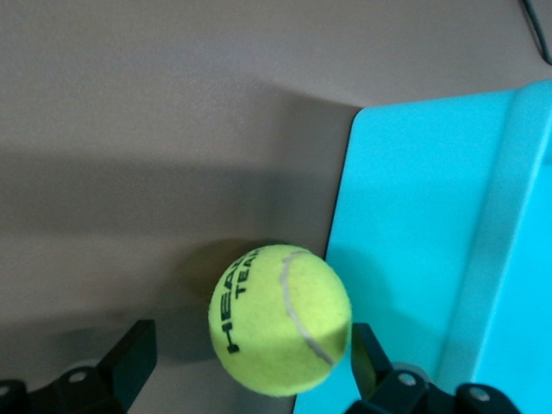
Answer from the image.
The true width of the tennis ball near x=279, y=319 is 0.063 meters.
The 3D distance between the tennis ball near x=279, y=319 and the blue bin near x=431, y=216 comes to 0.085 meters.
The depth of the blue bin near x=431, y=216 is 0.155 meters.
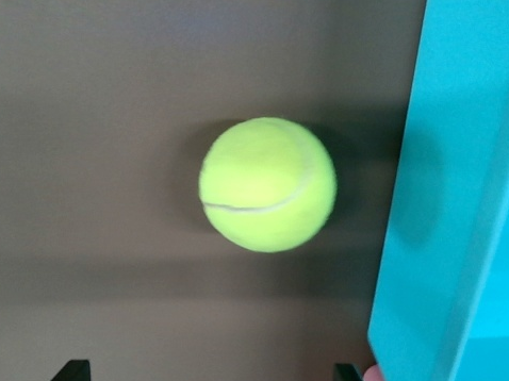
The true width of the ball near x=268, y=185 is 0.065 meters.
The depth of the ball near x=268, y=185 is 0.181 meters.
